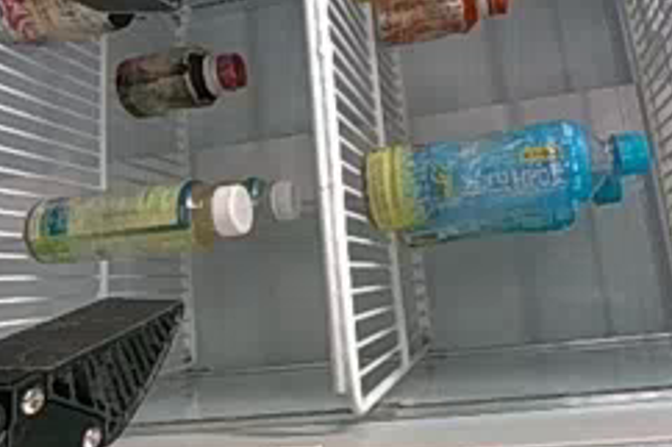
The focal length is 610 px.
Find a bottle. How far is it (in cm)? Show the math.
Location: (504, 184)
Edges: (371, 202), (648, 162)
Apparent size = √((648 - 371)² + (202 - 162)²) = 280 px
Real size ≈ 20.2 cm
Distance from the camera = focal length · real size / apparent size = 610 · 20.2 / 280 = 44.0 cm
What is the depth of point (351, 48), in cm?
48.6
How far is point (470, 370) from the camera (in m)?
0.52
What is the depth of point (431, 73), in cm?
74.6
